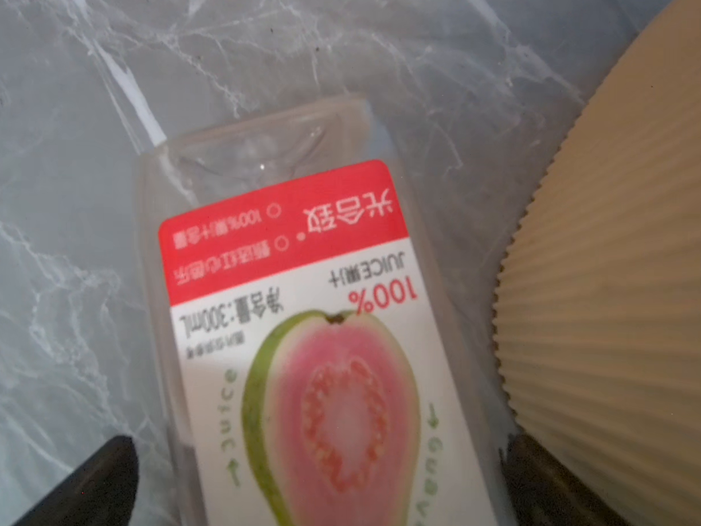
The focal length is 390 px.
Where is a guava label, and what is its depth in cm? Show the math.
Position in the image: (342, 482)
Endpoints: (194, 441), (449, 371)
Span in the image = sqrt((449 - 194)**2 + (441 - 371)**2) = 264 px
True span ~ 5.0 cm
Distance from the camera = focal length * true span / span in the image = 390 * 5.0 / 264 = 7.4 cm
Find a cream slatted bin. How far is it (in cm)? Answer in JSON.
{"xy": [690, 289], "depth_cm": 6.5}
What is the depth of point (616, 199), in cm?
8.8
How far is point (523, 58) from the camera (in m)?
0.145
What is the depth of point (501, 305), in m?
0.121
